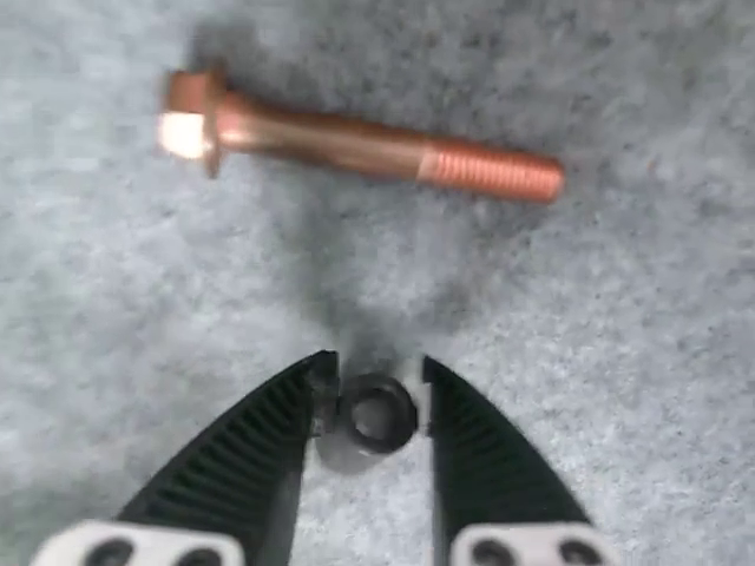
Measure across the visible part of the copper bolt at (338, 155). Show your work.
Actual size: about 6.5 cm
Endpoints: (162, 108), (503, 199)
Apparent size = sqrt((503 - 162)^2 + (199 - 108)^2) = 353 px
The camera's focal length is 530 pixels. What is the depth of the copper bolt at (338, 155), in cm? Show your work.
Depth = focal length * actual size / apparent size = 530 * 6.5 / 353 = 9.8 cm
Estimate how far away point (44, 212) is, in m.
0.108
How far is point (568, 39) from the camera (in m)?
0.097
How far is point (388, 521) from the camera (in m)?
0.166
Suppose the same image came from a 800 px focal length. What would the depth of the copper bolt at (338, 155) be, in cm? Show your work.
Depth = focal length * actual size / apparent size = 800 * 6.5 / 353 = 14.7 cm
